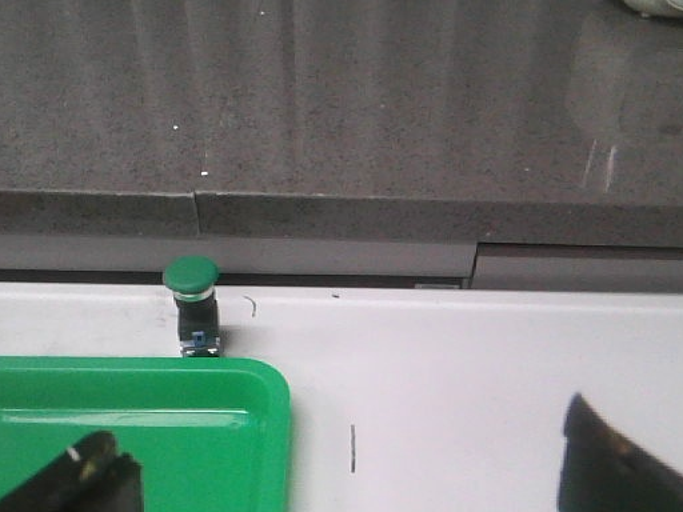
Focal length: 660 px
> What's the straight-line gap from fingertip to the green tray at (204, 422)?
Roughly 35.0 cm
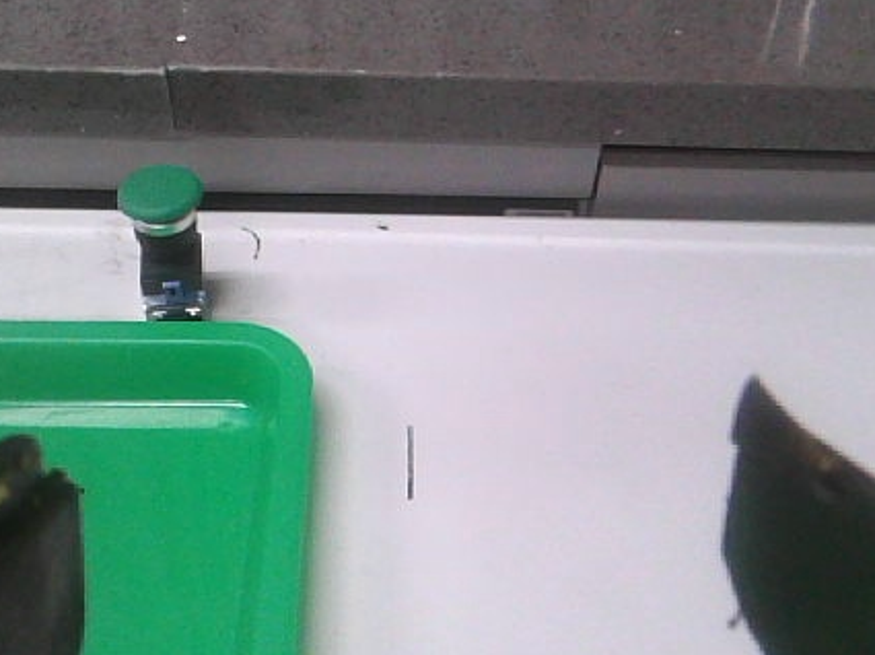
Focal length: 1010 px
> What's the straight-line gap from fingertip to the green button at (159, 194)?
Roughly 35.7 cm
